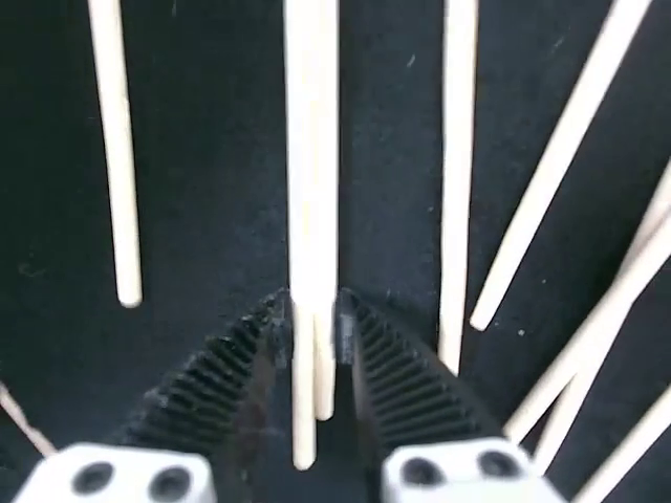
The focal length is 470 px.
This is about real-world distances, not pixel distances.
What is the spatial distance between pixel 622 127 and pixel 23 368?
6.52 inches

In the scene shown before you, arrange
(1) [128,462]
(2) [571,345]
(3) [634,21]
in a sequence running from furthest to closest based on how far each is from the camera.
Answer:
(2) [571,345], (3) [634,21], (1) [128,462]

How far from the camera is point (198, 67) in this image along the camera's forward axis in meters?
0.11

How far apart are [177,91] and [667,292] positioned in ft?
0.43

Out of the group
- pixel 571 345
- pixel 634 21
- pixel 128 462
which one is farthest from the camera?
pixel 571 345

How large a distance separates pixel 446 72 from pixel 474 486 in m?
0.08

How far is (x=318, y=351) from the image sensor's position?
12.8 centimetres

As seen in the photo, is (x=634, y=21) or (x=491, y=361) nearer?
(x=634, y=21)

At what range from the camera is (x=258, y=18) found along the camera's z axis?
10.3 centimetres

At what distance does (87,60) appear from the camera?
106mm

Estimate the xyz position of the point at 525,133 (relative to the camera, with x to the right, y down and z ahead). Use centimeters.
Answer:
(4.5, -2.6, 11.1)

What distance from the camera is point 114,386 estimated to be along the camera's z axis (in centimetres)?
13.4

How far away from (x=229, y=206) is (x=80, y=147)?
37mm

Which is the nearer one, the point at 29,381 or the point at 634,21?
the point at 634,21

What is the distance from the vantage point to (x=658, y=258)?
117 mm

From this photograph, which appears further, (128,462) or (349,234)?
(349,234)

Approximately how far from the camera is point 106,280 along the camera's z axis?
0.12m

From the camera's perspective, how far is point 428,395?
0.10 metres

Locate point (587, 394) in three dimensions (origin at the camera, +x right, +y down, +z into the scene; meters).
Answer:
(0.072, 0.042, 0.133)

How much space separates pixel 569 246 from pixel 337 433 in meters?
0.08

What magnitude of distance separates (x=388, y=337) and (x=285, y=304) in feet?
0.09

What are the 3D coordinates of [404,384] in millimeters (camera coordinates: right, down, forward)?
(15, 28, 98)

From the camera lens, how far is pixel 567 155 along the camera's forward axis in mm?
112
